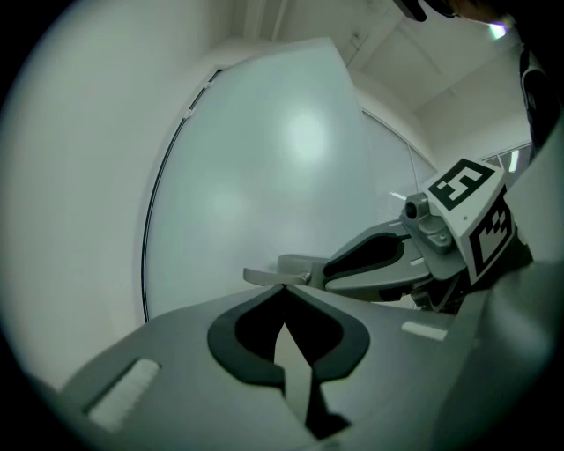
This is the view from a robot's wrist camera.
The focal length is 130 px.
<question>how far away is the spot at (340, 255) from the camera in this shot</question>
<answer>15.6 centimeters</answer>
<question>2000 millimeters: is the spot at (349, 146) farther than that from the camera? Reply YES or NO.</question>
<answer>NO</answer>
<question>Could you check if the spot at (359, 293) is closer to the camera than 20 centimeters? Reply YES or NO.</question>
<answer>YES</answer>
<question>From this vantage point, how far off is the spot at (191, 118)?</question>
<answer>56.5 centimeters</answer>
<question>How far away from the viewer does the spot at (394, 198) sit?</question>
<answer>87.4 centimeters</answer>
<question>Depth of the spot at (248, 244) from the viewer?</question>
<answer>59.5 centimeters</answer>
